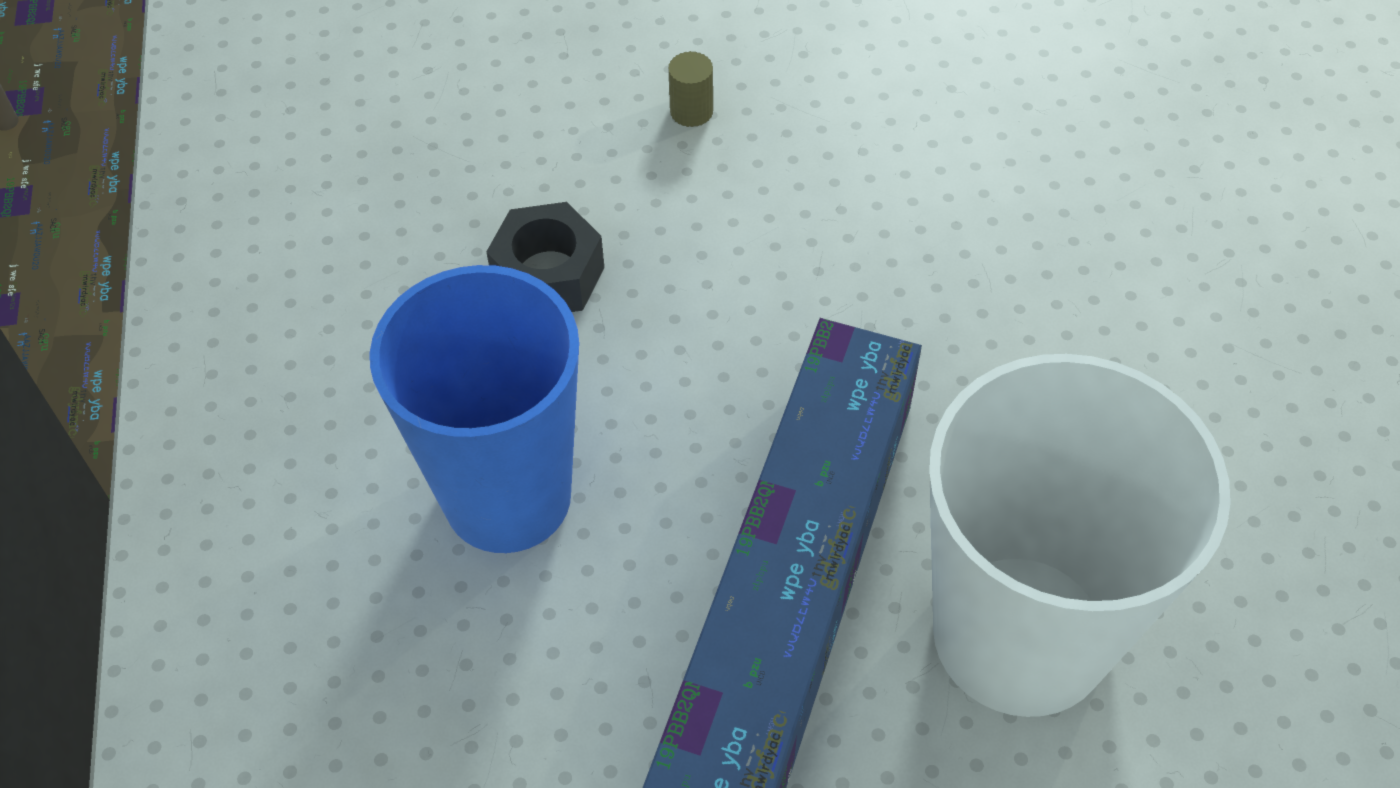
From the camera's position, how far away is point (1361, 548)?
1.848 feet

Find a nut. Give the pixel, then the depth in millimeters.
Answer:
[552,236], 632 millimeters

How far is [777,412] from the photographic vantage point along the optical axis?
59.7cm

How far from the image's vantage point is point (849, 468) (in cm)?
53.5

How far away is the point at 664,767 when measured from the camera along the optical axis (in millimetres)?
479

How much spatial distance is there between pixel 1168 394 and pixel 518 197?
0.953 ft

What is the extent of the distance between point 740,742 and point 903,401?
135mm

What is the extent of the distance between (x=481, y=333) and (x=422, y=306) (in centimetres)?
2.7

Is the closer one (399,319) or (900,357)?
(399,319)

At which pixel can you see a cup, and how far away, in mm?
(485, 377), 556 mm

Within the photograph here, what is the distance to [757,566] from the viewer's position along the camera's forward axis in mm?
515

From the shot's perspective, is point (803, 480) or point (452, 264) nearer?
point (803, 480)

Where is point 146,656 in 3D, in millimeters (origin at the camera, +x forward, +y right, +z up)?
(546, -187, -89)

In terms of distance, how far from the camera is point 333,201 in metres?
0.655

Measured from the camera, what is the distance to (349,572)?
22.14 inches

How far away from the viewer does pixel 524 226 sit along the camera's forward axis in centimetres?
62.2

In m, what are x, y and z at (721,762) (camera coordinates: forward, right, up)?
(0.480, 0.006, -0.110)

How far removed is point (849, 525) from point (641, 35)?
0.281 meters

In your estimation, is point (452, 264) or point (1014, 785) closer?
point (1014, 785)
